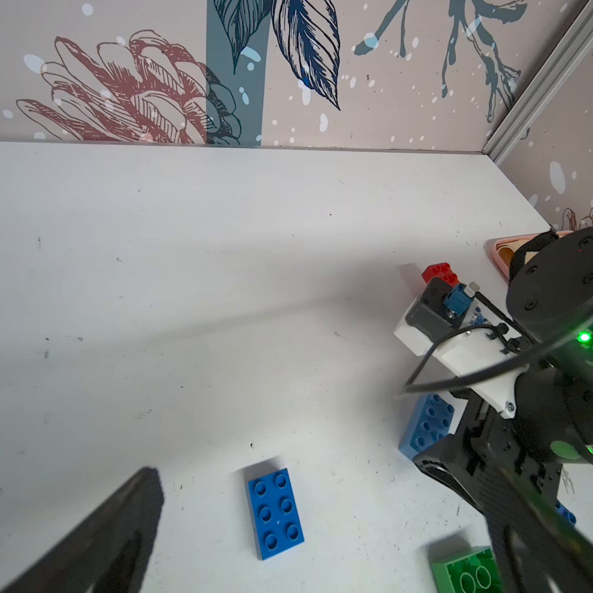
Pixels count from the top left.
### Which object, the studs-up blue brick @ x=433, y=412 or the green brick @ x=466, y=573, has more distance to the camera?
The studs-up blue brick

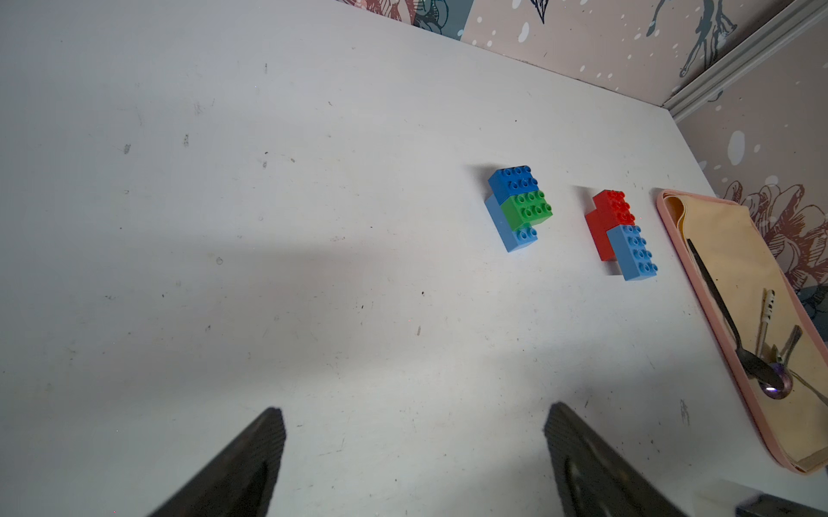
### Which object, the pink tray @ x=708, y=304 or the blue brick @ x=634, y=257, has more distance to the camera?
The pink tray

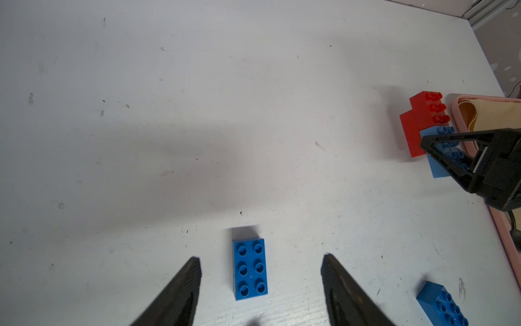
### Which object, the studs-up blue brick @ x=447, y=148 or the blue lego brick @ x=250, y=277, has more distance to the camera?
The studs-up blue brick

